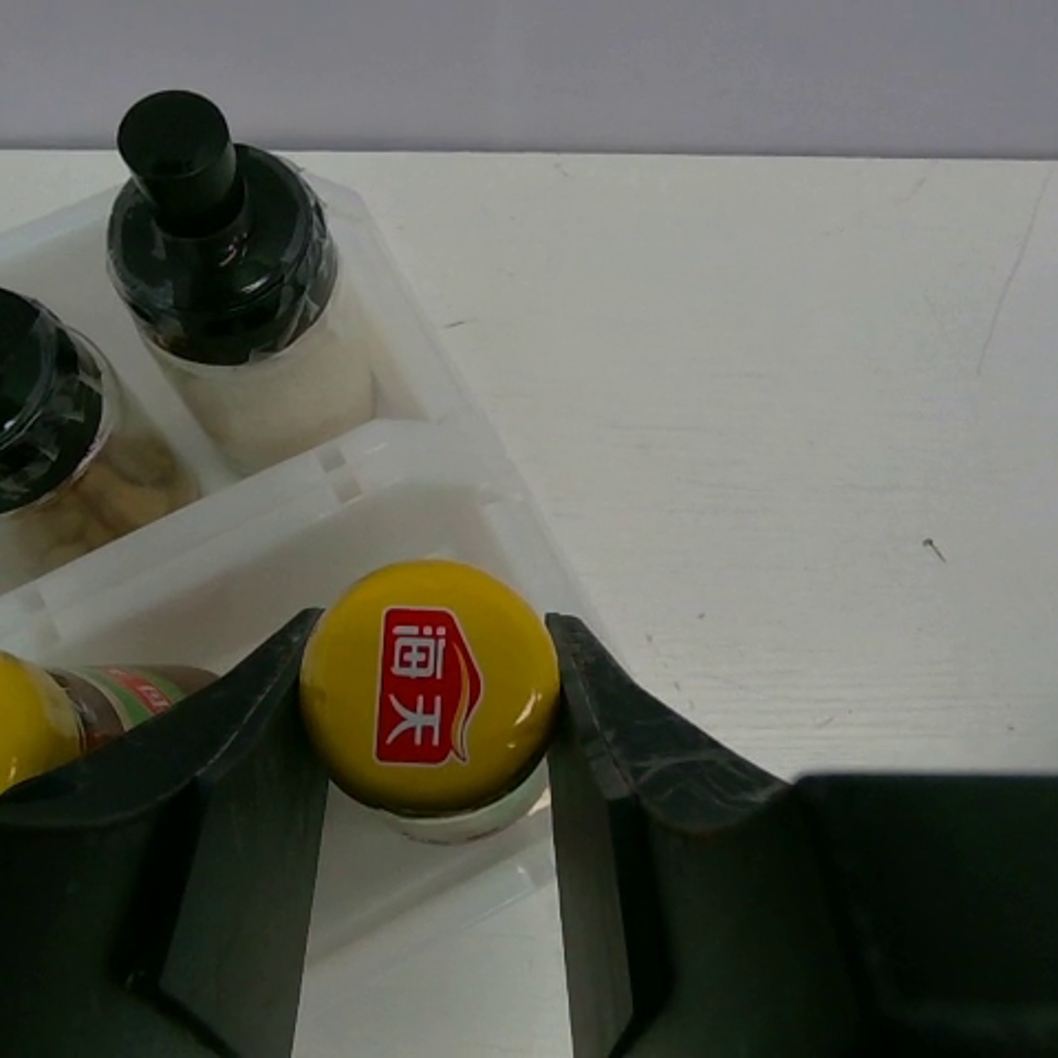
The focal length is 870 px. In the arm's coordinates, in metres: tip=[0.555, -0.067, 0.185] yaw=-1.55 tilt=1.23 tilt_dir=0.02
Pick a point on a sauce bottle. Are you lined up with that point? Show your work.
Sauce bottle: pixel (428, 677)
Spot straight below the gripper: (441, 634)
Error right in the picture ≈ 0.000 m
Error up in the picture ≈ -0.015 m
Picture right, in the arm's axes = (cos(yaw), sin(yaw)) = (cos(-1.55), sin(-1.55)) = (0.021, -1.000)
Picture up, in the arm's axes = (-sin(yaw), cos(yaw)) = (1.000, 0.021)
Move = error right × picture right + error up × picture up = 0.000 × (0.021, -1.000) + (-0.015) × (1.000, 0.021) = (-0.015, 0.000) m
Goal = tip + move = (0.555, -0.067) + (-0.015, 0.000) = (0.540, -0.067) m
Distance to move = √((-0.015)² + 0.000²) = 0.015 m
Lined up (within 0.02 m)? 0.015 < 0.02, so yes
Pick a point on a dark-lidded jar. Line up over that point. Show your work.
Dark-lidded jar: pixel (232, 285)
Spot straight below the gripper: (441, 634)
Error right in the picture ≈ -0.057 m
Error up in the picture ≈ 0.101 m
Picture right, in the arm's axes = (cos(yaw), sin(yaw)) = (cos(-1.55), sin(-1.55)) = (0.021, -1.000)
Picture up, in the arm's axes = (-sin(yaw), cos(yaw)) = (1.000, 0.021)
Move = error right × picture right + error up × picture up = -0.057 × (0.021, -1.000) + 0.101 × (1.000, 0.021) = (0.100, 0.059) m
Goal = tip + move = (0.555, -0.067) + (0.100, 0.059) = (0.655, -0.008) m
Distance to move = √(0.100² + 0.059²) = 0.116 m
Lined up before the move (within 0.02 m)? 0.116 ≥ 0.02, so no
